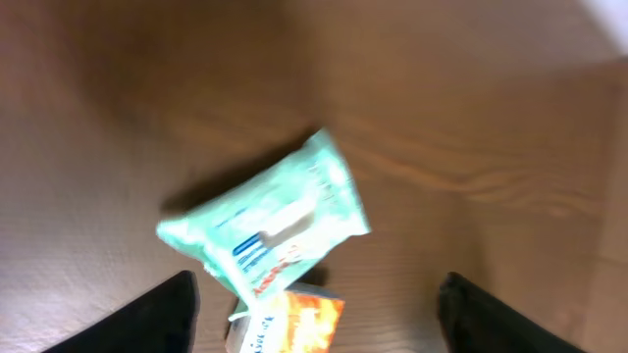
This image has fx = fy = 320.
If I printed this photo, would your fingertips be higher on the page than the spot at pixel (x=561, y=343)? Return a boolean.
true
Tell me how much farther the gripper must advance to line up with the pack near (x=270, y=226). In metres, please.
0.088 m
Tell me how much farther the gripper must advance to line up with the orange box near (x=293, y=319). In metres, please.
0.076 m
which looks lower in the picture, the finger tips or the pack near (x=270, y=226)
the finger tips
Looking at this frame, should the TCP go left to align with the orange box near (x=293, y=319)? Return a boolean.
true
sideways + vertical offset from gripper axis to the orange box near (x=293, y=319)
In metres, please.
left: 0.014 m; down: 0.104 m
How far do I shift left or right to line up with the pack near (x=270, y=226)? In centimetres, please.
left: 2.7 cm
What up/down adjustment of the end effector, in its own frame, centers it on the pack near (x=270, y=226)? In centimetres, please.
down: 3.9 cm
